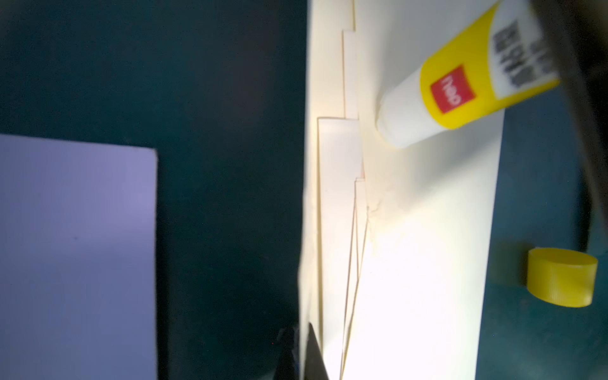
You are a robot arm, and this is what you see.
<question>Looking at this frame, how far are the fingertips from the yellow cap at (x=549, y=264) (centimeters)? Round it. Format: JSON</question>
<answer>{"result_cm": 15}</answer>
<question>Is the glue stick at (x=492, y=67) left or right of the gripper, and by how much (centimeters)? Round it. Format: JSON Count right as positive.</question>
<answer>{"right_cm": 5}</answer>
